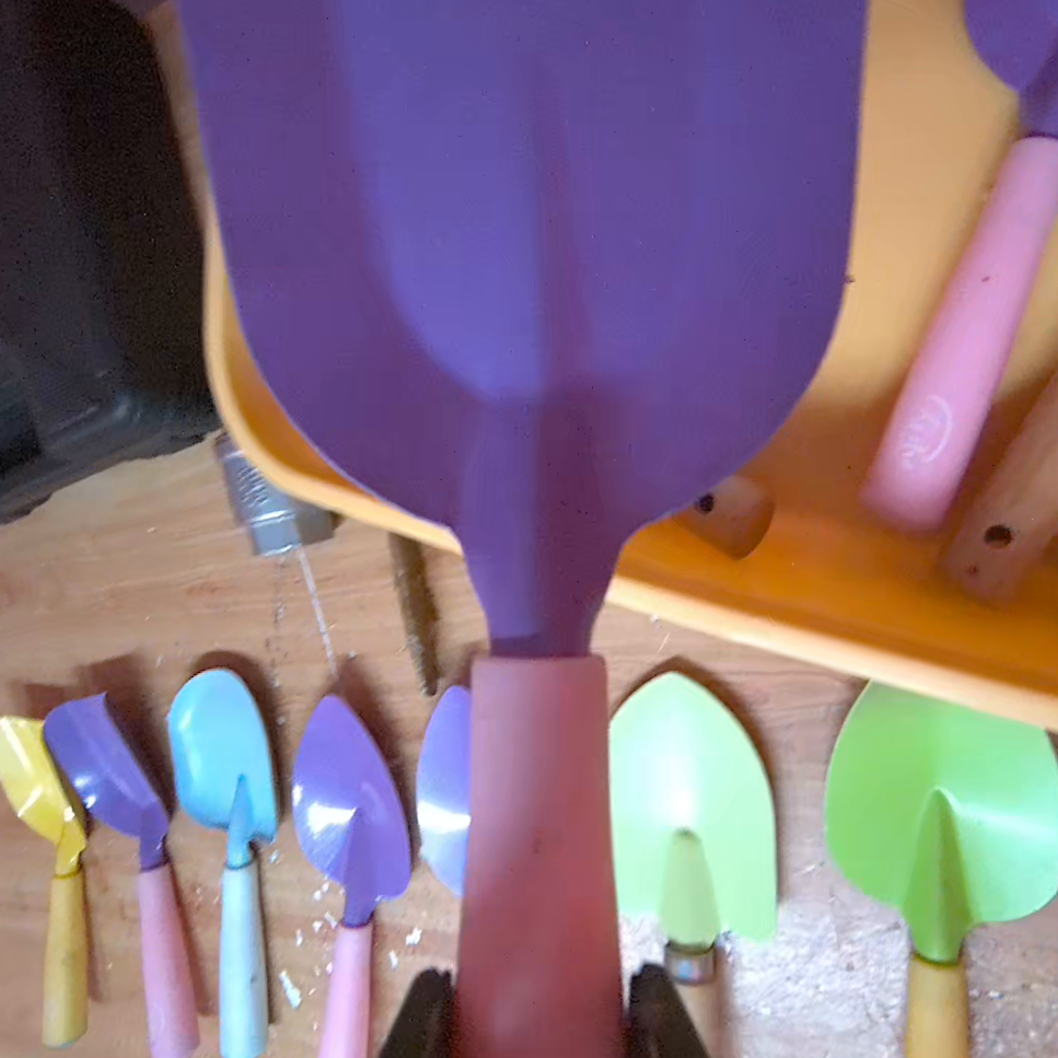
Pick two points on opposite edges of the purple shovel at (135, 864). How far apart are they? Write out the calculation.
Actual size ≈ 20.0 cm
Edge pixels: (80, 699), (196, 1045)
Size in pixels = sqrt((196 - 80)^2 + (1045 - 699)^2) = 365 px
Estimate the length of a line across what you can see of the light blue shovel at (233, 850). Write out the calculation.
Actual size ≈ 20.1 cm
Edge pixels: (211, 671), (260, 1055)
Size in pixels = sqrt((260 - 211)^2 + (1055 - 671)^2) = 387 px
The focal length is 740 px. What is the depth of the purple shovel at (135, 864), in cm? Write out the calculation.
Depth = focal length * actual size / size in pixels = 740 * 20.0 / 365 = 40.5 cm
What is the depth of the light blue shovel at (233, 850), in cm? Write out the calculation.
Depth = focal length * actual size / size in pixels = 740 * 20.1 / 387 = 38.4 cm
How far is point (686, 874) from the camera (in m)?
0.292
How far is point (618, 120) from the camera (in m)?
0.095
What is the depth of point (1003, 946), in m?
0.249
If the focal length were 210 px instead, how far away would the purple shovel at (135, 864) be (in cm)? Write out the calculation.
Depth = focal length * actual size / size in pixels = 210 * 20.0 / 365 = 11.5 cm
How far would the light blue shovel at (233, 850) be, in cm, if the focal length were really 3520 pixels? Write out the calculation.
Depth = focal length * actual size / size in pixels = 3520 * 20.1 / 387 = 182.8 cm
